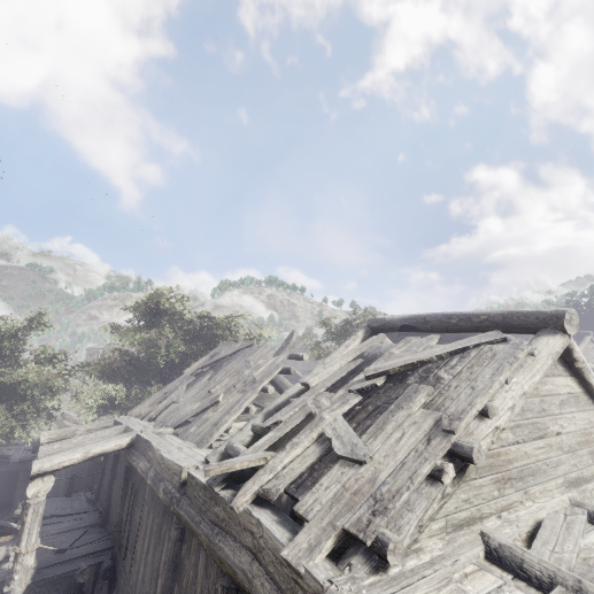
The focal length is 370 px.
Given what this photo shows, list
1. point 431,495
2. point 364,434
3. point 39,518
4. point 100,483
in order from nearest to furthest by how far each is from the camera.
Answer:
point 431,495 → point 364,434 → point 39,518 → point 100,483

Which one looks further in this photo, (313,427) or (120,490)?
(120,490)

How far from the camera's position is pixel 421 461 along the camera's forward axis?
14.3 feet

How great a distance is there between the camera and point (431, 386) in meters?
5.53

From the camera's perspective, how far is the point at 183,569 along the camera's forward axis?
21.1 feet

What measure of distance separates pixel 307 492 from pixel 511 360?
11.5 feet

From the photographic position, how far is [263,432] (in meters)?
7.01

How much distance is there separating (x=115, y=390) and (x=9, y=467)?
12.3m

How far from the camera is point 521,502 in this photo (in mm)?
5132

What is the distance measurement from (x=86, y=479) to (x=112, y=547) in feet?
58.6

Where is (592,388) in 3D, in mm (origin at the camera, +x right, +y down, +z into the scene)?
(5312, 1666, 6522)

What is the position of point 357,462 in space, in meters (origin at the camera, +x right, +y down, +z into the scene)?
(0.78, 2.08, 4.72)

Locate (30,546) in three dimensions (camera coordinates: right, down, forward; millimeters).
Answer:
(-6391, 6006, 9520)

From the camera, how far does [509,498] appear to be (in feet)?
16.4

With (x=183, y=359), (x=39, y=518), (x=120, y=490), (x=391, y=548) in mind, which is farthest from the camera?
(x=183, y=359)

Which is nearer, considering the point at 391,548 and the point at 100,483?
the point at 391,548

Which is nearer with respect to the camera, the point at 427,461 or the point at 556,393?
the point at 427,461

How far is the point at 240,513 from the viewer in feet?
16.6

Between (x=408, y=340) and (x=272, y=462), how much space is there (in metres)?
3.87

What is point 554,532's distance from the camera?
4.60m

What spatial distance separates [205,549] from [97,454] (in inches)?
246

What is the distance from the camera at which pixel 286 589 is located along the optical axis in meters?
3.91

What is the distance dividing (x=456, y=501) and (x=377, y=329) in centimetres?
570
